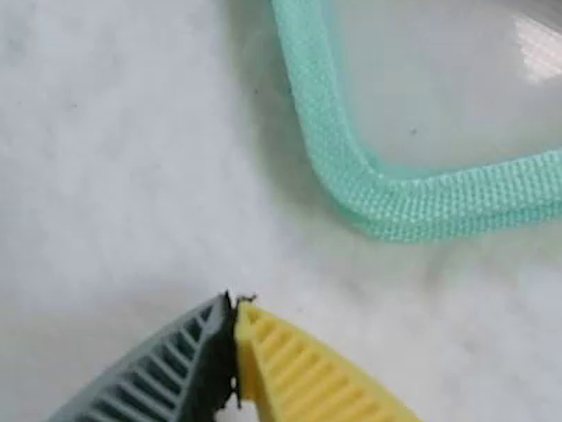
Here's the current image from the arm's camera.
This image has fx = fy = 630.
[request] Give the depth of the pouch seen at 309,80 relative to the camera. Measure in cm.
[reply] 15cm
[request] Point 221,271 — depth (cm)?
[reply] 15cm
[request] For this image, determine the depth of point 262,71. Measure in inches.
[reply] 6in
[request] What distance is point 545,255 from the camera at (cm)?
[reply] 14cm
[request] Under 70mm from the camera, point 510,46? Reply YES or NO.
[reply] NO
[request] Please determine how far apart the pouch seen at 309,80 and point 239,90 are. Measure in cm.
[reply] 2cm
